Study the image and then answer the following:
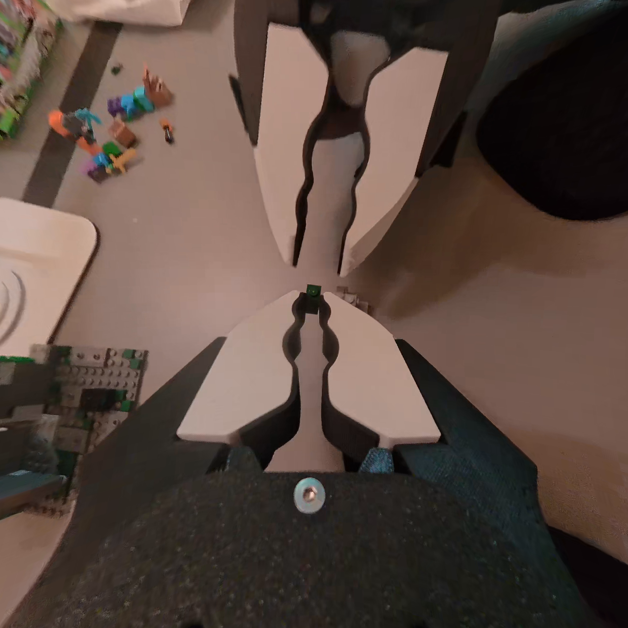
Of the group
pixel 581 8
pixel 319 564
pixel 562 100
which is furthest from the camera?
pixel 581 8

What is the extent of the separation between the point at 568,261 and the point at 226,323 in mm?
250

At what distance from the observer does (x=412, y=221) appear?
0.205m

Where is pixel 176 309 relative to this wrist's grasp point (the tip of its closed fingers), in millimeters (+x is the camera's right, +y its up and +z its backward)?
(-116, -5, -80)

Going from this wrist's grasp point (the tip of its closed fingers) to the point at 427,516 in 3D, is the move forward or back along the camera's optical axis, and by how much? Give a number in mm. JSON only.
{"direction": "back", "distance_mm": 97}

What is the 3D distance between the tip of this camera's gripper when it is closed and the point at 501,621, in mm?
122

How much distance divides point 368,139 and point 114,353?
242mm

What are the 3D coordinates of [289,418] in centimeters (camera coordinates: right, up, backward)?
(-0.7, -2.8, -7.0)

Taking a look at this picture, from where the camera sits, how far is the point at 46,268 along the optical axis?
0.253 meters

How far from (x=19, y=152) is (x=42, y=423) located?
314mm

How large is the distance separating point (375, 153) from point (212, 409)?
0.114 metres

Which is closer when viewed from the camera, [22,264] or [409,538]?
[409,538]

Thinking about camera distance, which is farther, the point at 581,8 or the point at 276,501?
the point at 581,8

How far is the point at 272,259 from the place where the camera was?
0.718 ft

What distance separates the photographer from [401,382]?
0.078m

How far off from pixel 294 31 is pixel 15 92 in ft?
1.403

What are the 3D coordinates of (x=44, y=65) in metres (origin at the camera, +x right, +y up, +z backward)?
(-0.342, 0.315, -0.334)

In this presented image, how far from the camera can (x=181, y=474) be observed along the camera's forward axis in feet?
0.181

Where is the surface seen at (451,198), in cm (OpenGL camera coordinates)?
(10.7, 8.9, -20.4)

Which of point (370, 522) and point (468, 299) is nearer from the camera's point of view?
point (370, 522)

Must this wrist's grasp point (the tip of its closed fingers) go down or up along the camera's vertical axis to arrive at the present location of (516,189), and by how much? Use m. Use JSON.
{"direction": "up", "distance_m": 0.083}

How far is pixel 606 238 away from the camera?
0.178 meters

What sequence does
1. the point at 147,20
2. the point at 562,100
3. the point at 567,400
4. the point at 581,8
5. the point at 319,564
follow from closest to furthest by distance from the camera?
the point at 319,564 → the point at 567,400 → the point at 562,100 → the point at 581,8 → the point at 147,20

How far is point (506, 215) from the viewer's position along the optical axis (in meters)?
0.193

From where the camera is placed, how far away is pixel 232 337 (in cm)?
9.4

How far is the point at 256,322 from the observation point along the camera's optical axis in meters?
0.102

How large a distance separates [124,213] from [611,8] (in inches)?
17.92
